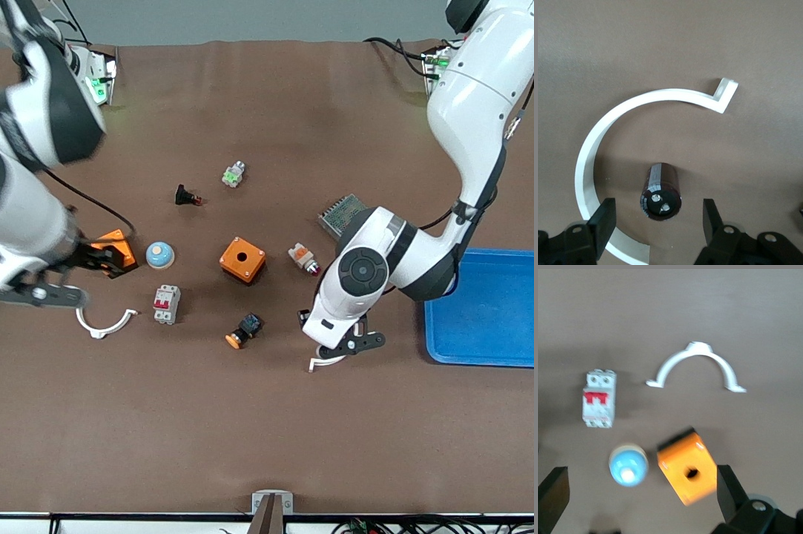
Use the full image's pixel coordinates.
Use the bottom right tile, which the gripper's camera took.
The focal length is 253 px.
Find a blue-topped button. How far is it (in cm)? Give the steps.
Location: (629, 466)
Edges: (622, 445), (635, 485)
Size in the image = sqrt((635 - 622)^2 + (485 - 445)^2) = 42 px
Physical size ≈ 6.5 cm
Distance from the camera = focal length * physical size / size in the image = 253 * 6.5 / 42 = 39.2 cm
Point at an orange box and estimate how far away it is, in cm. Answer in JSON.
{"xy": [687, 473], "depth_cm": 37.8}
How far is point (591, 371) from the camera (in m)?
0.40
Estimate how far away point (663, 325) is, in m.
0.39
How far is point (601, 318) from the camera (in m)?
0.38
